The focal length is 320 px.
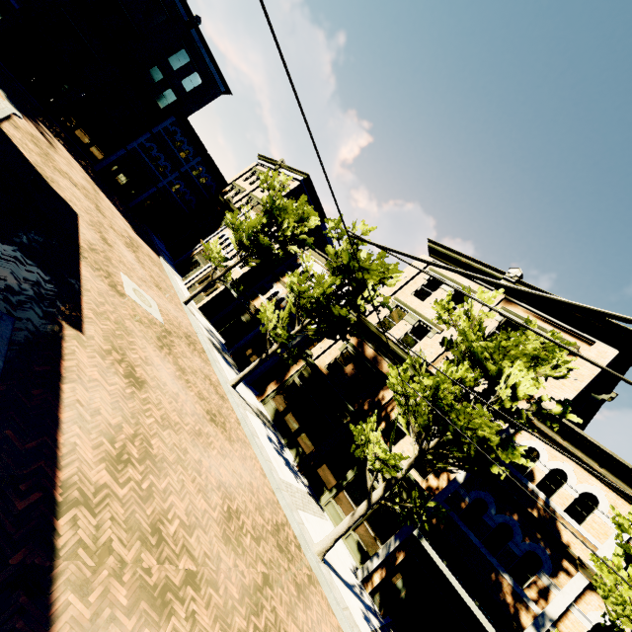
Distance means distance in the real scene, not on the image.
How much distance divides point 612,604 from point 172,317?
1724 cm

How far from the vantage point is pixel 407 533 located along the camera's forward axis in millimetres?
11836

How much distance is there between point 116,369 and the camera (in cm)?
748

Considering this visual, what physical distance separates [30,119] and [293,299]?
20.0 metres

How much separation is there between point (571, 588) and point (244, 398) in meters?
13.7

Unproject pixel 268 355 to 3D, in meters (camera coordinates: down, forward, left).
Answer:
(1.96, 15.88, 2.41)

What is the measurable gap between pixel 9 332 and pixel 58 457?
2.45m

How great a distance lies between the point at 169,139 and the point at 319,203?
52.7 ft

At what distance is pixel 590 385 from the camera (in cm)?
1480

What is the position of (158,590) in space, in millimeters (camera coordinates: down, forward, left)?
(3774, 4352, 2169)

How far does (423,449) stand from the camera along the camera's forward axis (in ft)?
34.9

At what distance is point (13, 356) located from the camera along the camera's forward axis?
5.03m

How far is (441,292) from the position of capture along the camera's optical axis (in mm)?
18703

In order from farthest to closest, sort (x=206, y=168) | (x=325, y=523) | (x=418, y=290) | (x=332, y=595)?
(x=206, y=168), (x=418, y=290), (x=325, y=523), (x=332, y=595)

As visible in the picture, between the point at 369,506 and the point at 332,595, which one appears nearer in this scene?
the point at 332,595

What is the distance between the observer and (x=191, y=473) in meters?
7.14

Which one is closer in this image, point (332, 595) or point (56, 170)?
point (332, 595)

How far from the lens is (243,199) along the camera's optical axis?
33.1 m

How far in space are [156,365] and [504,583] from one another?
1314cm

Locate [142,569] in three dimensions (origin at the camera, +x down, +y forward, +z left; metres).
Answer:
(3.50, 4.37, 2.40)

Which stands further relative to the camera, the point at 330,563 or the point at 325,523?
the point at 325,523

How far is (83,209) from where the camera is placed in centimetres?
1530

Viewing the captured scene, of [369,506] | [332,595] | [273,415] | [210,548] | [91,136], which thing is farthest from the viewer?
[91,136]
